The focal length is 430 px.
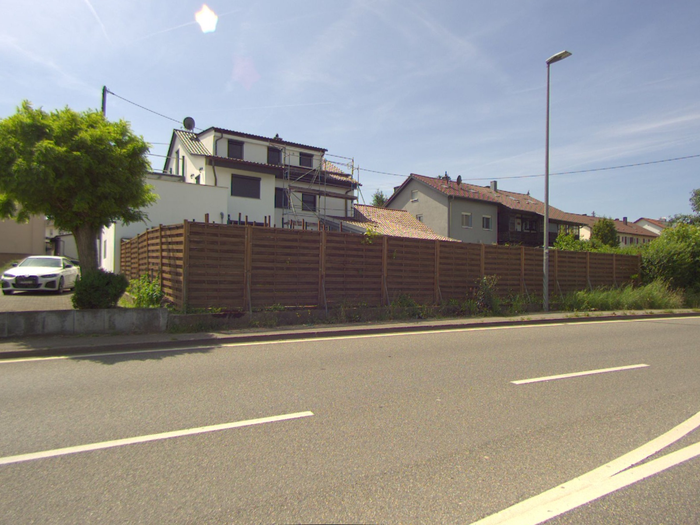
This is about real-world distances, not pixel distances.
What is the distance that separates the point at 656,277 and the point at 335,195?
18604 millimetres

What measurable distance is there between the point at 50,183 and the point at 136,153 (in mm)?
1756

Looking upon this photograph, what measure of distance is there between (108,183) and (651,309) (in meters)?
16.2

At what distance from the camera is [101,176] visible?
8212 millimetres

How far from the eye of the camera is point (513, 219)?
4350 centimetres

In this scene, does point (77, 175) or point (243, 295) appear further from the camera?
point (243, 295)

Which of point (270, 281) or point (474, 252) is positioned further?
point (474, 252)

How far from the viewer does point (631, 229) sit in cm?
7854

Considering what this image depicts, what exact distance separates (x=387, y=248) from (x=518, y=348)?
15.6ft

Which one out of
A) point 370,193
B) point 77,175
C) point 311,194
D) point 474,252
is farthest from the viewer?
point 370,193

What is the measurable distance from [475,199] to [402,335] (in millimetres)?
33698

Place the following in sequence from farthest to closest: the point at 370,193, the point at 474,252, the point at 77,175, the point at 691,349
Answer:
the point at 370,193 > the point at 474,252 > the point at 691,349 > the point at 77,175

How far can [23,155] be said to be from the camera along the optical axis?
7241 millimetres

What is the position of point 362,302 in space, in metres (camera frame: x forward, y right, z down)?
(11.00, 0.32, 0.97)

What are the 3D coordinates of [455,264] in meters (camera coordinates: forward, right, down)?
(12.93, 3.12, 0.06)

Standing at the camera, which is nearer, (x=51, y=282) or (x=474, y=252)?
(x=474, y=252)

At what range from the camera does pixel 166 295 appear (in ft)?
31.4

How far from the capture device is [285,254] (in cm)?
999

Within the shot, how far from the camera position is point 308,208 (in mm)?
28590

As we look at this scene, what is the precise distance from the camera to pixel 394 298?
38.1 ft

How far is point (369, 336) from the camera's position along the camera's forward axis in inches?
342

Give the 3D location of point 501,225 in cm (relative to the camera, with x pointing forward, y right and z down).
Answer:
(4103, 1422, -335)

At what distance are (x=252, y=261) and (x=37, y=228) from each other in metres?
47.4
